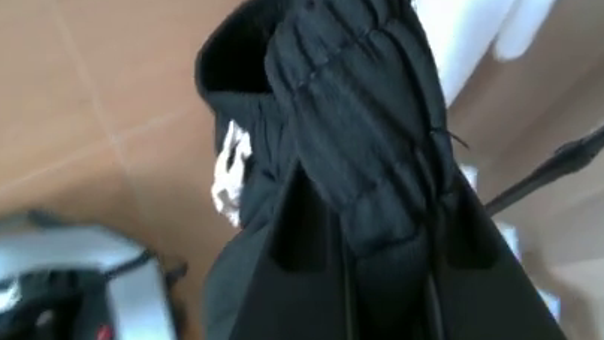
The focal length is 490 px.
[request] Of the point at (576, 105) and the point at (546, 0), which sits deeper in the scene?
[reply] the point at (576, 105)
[request] Distance to the point at (573, 214) exceeds distance to the point at (519, 23) by how much?
[reply] 34.1 cm
[request] What is the depth value of the point at (462, 66)?
[reply] 84.8 cm
[request] What distance is the point at (81, 93) from the camera at?
[reply] 138.9 cm
[request] If I'm looking through this camera, how far away is the point at (56, 220)?
[reply] 104.6 cm
[request] Find the distance between the point at (576, 105) and the point at (462, 66).
[reply] 24.1 cm
[request] Could you work out the distance between the point at (546, 0) and the point at (519, 23)?
[reply] 5.4 cm
